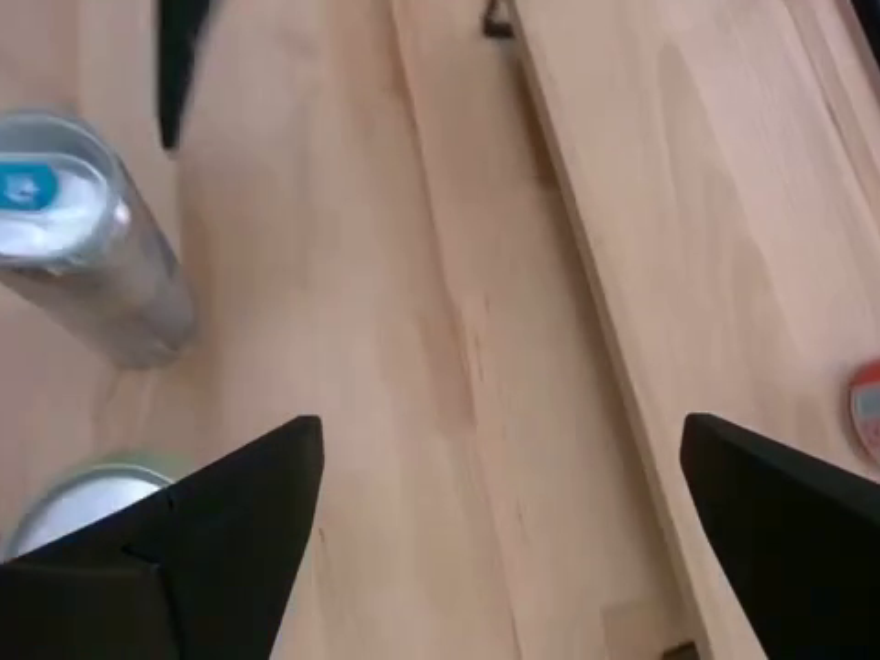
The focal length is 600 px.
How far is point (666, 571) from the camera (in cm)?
31.8
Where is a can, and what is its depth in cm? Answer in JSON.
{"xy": [37, 208], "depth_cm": 17.0}
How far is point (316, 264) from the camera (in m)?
0.323
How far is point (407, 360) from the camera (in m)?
0.319
